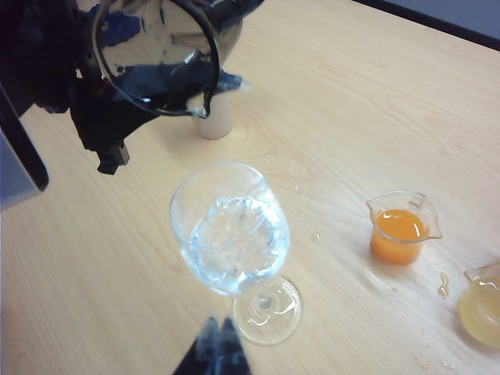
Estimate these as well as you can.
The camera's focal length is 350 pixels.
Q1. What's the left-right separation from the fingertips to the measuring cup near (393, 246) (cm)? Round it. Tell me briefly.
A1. Estimate: 14 cm right.

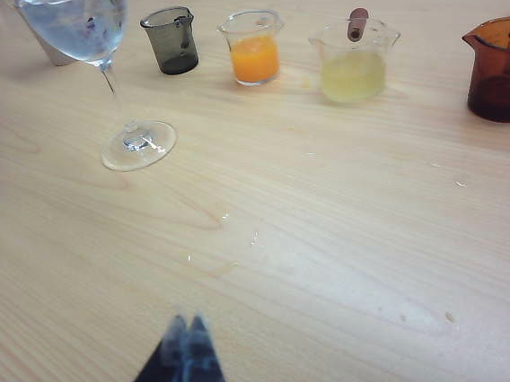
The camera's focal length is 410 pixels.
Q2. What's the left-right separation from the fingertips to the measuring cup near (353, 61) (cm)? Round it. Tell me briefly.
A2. Estimate: 12 cm right.

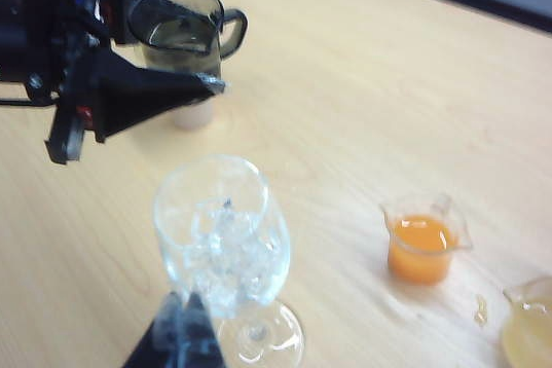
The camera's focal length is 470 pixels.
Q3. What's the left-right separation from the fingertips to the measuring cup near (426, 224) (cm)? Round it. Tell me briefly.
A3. Estimate: 17 cm right.

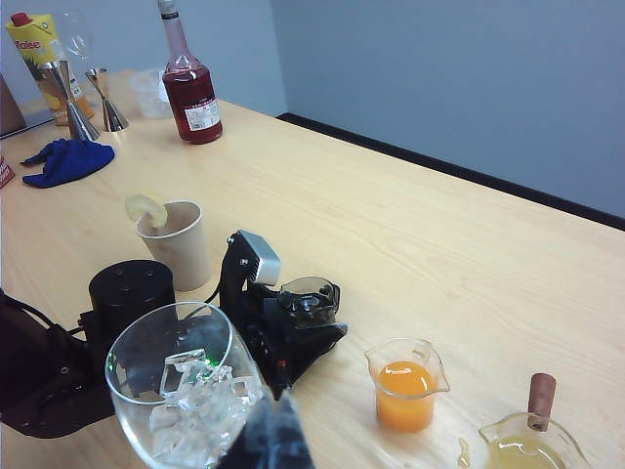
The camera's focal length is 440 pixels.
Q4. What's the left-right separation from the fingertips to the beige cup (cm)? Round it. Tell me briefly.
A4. Estimate: 16 cm left.

